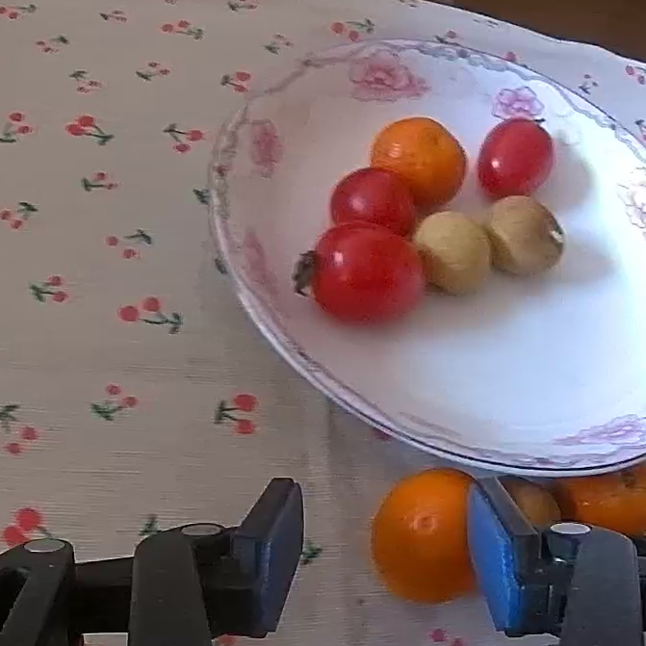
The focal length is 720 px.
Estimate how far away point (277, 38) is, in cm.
30.4
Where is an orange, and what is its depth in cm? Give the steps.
Location: (416, 148)
Edges: (385, 126), (457, 190)
Size in pixels = sqrt((457 - 385)^2 + (190 - 126)^2) = 96 px
Physical size ≈ 3.3 cm
Distance from the camera = focal length * physical size / size in pixels = 720 * 3.3 / 96 = 24.8 cm
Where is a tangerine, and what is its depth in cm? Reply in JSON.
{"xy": [619, 500], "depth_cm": 19.9}
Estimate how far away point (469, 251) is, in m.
0.228
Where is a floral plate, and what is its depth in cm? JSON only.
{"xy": [586, 365], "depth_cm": 24.0}
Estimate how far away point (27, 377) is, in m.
0.188
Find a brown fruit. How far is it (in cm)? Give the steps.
Location: (523, 231)
Edges: (516, 195), (534, 275)
Size in pixels = sqrt((534 - 516)^2 + (275 - 195)^2) = 82 px
Physical size ≈ 2.8 cm
Distance from the camera = focal length * physical size / size in pixels = 720 * 2.8 / 82 = 24.6 cm
